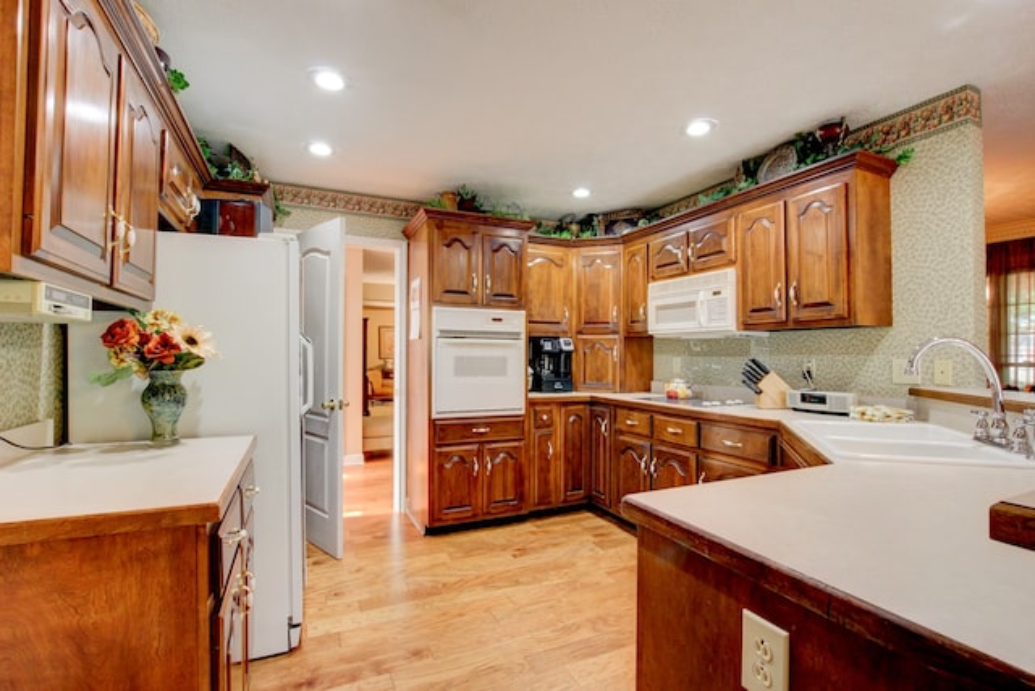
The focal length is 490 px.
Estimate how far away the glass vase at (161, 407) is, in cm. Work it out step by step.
Edge pixels: (164, 370), (164, 444)
True size ≈ 24.6 cm
Apparent size = 444 - 370 = 74 px
Depth = focal length · true size / apparent size = 490 · 24.6 / 74 = 162.9 cm
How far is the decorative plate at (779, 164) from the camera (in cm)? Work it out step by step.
Edge pixels: (756, 174), (797, 155)
True size ≈ 25.7 cm
Apparent size = √((797 - 756)² + (174 - 155)²) = 45 px
Depth = focal length · true size / apparent size = 490 · 25.7 / 45 = 279.8 cm
